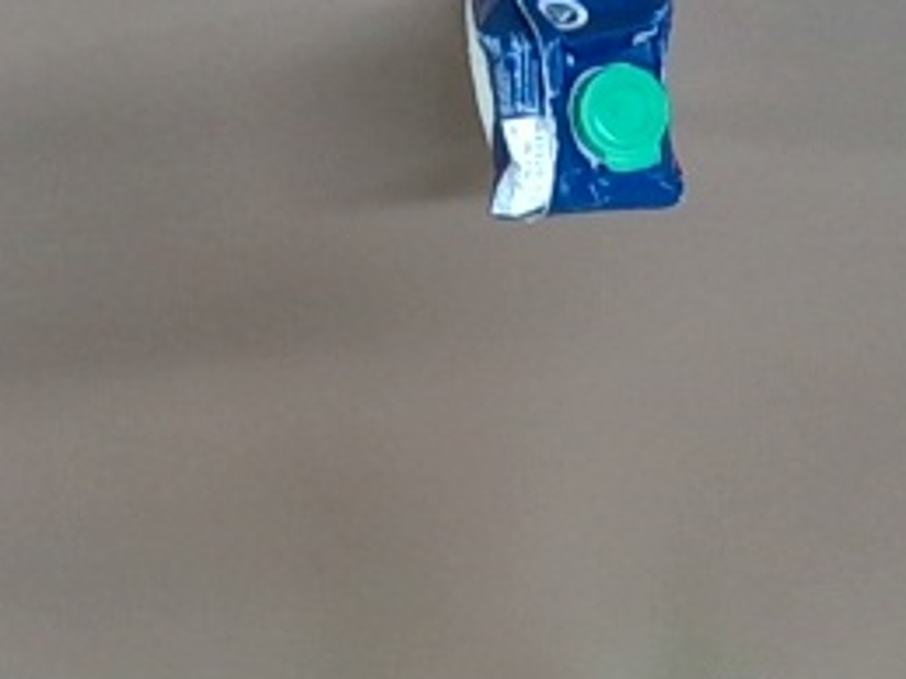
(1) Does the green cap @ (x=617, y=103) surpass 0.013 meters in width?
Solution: Yep
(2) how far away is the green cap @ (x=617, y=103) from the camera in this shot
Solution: 17.3 inches
